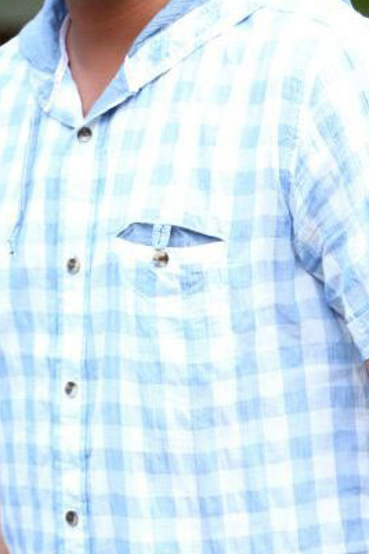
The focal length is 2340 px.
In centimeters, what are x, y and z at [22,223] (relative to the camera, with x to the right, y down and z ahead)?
(-15, -5, 217)

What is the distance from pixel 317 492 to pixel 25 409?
0.30 m

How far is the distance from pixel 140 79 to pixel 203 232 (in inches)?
6.8

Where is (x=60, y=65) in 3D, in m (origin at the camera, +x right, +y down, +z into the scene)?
(-0.12, -0.20, 2.21)

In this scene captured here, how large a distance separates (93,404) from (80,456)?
0.05 m

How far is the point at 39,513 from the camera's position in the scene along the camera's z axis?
214 centimetres

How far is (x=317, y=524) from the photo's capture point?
6.61ft

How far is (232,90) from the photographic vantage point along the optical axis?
6.66 feet

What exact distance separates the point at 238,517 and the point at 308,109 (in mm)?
355

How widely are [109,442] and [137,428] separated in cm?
4

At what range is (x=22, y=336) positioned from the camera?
216 centimetres

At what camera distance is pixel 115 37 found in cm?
218

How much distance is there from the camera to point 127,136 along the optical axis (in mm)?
2082

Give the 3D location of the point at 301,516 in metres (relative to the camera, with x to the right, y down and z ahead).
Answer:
(0.10, 0.20, 2.01)

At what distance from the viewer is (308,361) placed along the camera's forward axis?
6.59ft

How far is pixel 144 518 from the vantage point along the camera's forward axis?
6.71 feet

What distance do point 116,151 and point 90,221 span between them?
0.07m

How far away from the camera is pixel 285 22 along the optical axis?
204cm
